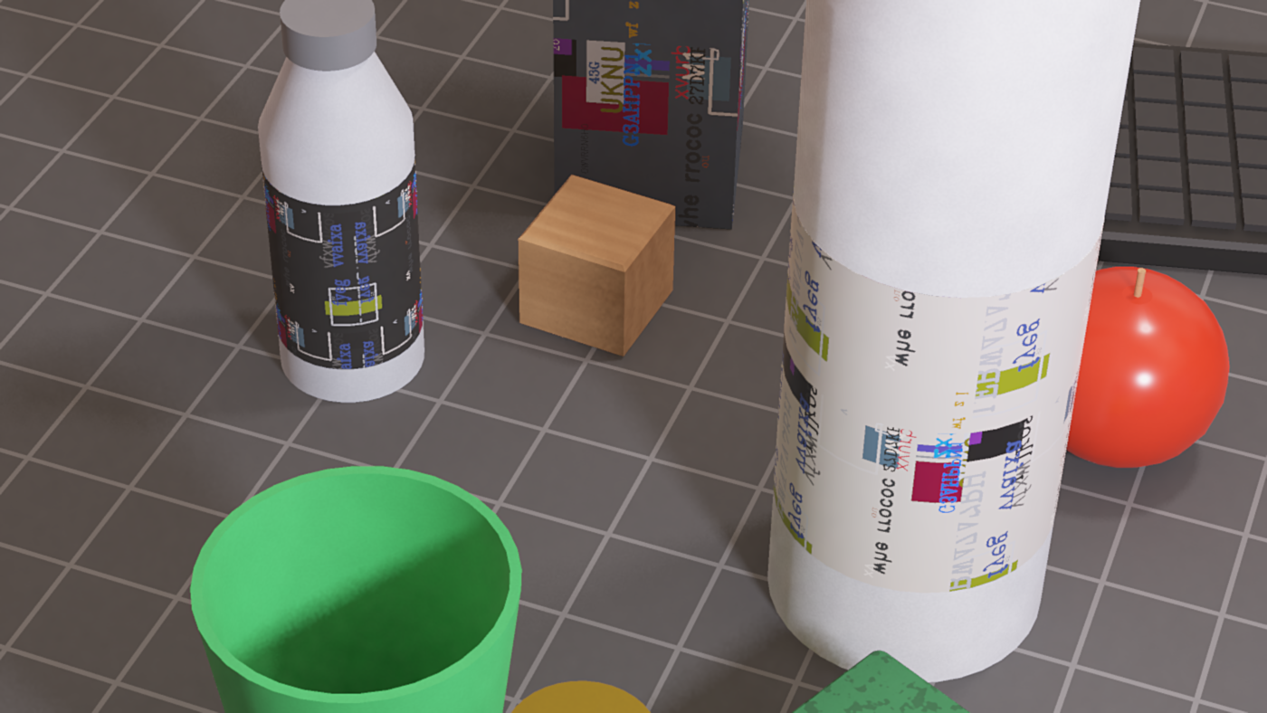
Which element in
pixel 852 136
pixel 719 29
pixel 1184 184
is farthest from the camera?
pixel 1184 184

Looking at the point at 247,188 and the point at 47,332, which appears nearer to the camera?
the point at 47,332

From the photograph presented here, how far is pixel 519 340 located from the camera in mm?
937

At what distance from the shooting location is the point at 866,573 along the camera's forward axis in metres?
0.790

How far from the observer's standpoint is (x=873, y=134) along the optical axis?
69.1cm

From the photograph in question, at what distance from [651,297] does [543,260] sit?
44 mm

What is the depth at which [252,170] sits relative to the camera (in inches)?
39.81

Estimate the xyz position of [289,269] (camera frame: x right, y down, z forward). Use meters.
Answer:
(-0.115, -0.029, 0.880)

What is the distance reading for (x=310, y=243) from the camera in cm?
86.7

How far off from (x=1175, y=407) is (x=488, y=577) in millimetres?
257

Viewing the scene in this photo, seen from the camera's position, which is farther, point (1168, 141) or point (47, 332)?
point (1168, 141)

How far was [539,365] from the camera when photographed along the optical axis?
3.042 feet

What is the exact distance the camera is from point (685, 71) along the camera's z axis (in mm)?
942

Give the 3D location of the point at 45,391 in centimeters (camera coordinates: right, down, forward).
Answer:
(-20.4, 1.2, 91.3)

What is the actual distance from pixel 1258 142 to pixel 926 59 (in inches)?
14.78

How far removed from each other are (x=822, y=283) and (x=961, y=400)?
51mm

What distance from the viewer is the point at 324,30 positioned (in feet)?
2.714

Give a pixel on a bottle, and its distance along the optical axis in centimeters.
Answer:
(341,208), 85.6 centimeters
